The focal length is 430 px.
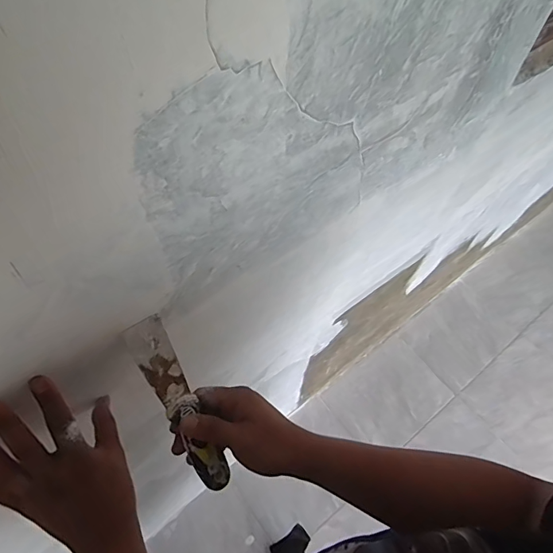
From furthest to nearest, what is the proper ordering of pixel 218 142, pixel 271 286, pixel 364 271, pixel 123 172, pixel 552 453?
pixel 552 453, pixel 364 271, pixel 271 286, pixel 218 142, pixel 123 172

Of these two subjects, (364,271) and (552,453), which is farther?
(552,453)

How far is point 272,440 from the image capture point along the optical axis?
1.369 ft

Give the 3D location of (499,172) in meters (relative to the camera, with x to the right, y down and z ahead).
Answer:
(0.434, -0.203, 0.841)

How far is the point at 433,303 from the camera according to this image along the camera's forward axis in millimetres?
1634

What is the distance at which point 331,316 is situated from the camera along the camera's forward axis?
0.85 metres

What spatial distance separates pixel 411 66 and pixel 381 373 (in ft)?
4.21

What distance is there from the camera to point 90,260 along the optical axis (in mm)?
285

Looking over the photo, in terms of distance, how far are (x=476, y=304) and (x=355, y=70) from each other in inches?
59.65

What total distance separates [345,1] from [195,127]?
0.397 ft

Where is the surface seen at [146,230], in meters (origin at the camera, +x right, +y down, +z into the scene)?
(-0.091, -0.032, 0.304)

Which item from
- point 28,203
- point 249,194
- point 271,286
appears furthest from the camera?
point 271,286

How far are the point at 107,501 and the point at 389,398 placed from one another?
1243 mm

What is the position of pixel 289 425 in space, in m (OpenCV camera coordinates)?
(0.014, 0.151, 0.436)

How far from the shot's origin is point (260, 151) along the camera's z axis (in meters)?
0.32

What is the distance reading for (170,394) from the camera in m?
0.41

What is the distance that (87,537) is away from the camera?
0.37 metres

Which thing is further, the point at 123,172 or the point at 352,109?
the point at 352,109

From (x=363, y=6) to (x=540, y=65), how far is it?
1.376 ft

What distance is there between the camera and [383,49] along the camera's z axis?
0.33m

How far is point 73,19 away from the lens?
0.581ft

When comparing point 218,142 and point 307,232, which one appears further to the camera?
point 307,232

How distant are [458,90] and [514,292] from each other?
1.44m
